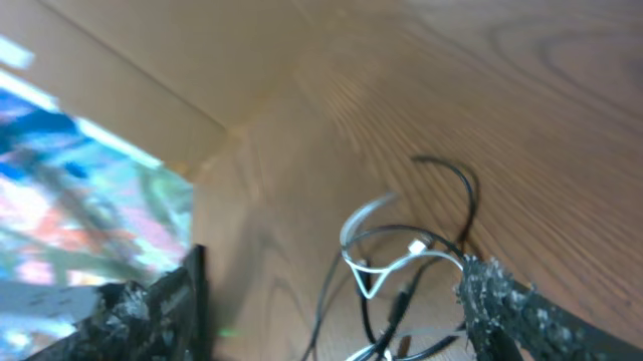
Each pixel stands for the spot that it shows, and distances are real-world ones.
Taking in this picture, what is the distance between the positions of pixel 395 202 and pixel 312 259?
143mm

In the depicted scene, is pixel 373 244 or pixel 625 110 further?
pixel 373 244

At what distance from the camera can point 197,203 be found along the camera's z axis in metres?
0.892

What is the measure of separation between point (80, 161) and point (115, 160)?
0.090 metres

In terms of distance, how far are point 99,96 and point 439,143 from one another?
0.860 metres

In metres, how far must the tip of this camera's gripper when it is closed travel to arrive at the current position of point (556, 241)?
0.264

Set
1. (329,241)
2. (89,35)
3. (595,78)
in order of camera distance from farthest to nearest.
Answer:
(89,35)
(329,241)
(595,78)

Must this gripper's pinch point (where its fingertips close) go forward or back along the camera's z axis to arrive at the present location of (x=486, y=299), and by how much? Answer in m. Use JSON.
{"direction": "back", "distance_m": 0.018}

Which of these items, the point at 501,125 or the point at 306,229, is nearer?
the point at 501,125

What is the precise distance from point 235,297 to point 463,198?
15.65 inches

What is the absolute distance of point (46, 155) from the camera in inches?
35.50

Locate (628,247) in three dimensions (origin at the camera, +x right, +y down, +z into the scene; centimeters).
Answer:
(22.6, 5.0, 23.6)

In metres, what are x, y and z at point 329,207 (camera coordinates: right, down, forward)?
(0.016, 0.042, 0.493)

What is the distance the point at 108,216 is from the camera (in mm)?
1053

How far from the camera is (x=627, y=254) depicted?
0.234 m

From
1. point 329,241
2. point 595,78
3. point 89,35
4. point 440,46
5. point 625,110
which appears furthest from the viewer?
point 89,35

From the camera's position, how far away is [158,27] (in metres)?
0.781

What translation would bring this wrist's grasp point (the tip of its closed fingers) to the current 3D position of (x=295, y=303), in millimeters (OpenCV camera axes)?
(-30, 134, 346)

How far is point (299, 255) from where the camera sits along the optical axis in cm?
48.3

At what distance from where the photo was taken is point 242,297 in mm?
532

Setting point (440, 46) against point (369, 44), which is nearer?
point (440, 46)

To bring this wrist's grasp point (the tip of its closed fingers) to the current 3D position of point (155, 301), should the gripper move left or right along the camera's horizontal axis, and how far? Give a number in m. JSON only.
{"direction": "left", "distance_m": 0.037}

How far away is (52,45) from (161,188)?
0.460 metres

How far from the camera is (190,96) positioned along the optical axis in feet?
2.926

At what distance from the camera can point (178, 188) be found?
3.452ft

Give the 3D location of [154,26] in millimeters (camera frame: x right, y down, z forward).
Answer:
(-395, -368, 778)

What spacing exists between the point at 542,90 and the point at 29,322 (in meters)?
0.667
